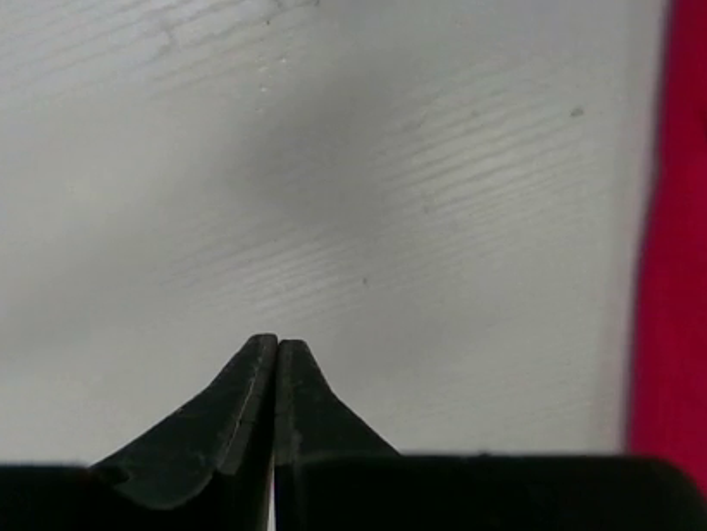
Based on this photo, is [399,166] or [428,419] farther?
[428,419]

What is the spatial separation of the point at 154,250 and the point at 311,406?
11.5cm

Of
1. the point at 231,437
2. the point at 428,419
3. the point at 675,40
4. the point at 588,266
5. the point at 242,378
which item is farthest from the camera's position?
the point at 428,419

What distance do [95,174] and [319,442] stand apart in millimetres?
134

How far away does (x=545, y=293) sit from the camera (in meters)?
0.207

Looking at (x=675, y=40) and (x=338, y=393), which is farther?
(x=338, y=393)

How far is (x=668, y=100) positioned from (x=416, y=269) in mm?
81

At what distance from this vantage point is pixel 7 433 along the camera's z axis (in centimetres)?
22.7

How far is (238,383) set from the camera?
112 mm

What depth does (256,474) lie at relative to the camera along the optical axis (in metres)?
0.087

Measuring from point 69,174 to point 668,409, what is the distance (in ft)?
0.650

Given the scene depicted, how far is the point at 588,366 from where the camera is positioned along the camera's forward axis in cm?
21.8

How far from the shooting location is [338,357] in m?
0.215

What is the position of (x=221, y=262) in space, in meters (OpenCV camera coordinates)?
(-0.040, -0.001, 0.202)

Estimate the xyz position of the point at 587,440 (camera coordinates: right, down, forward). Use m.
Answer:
(0.078, 0.058, 0.229)

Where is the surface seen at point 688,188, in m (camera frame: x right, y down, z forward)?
(0.092, -0.021, 0.191)

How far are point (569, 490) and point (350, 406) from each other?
0.191m

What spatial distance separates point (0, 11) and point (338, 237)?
111 mm

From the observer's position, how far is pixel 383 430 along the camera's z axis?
0.745 feet

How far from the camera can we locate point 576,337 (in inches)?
8.40

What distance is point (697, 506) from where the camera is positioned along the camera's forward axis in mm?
37

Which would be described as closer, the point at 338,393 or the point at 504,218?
the point at 504,218

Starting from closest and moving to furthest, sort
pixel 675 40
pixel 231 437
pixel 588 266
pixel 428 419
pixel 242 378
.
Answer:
pixel 231 437 → pixel 242 378 → pixel 675 40 → pixel 588 266 → pixel 428 419
